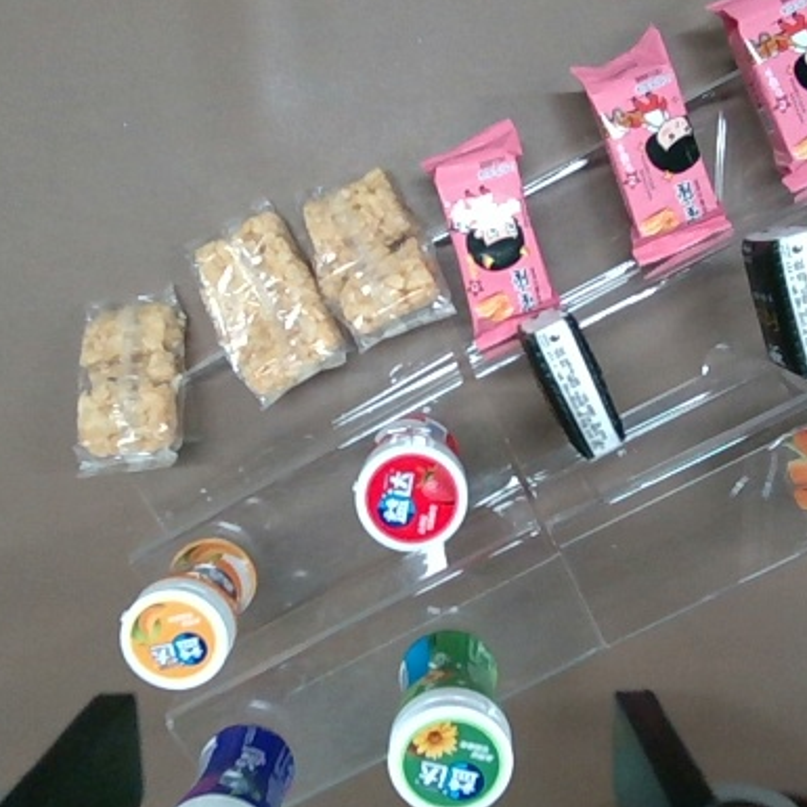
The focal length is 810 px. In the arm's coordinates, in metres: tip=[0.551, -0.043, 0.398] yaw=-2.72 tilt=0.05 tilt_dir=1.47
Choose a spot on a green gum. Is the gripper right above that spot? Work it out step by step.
Green gum: at (451, 749)
Spot straight below the gripper: (428, 450)
Gap right in the image ≈ 0.009 m
Gap up in the image ≈ -0.119 m
Image right, in the arm's axes = (cos(yaw), sin(yaw)) = (cos(-2.72), sin(-2.72)) = (-0.912, -0.409)
Image up, in the arm's axes = (-sin(yaw), cos(yaw)) = (0.409, -0.912)
Move = gap right × image right + gap up × image up = 0.009 × (-0.912, -0.409) + (-0.119) × (0.409, -0.912) = (-0.057, 0.105) m
New position = tip + move = (0.551, -0.043) + (-0.057, 0.105) = (0.494, 0.062) m
Distance to move = √((-0.057)² + 0.105²) = 0.119 m
Lined up (within 0.02 m)? 0.119 ≥ 0.02, so no
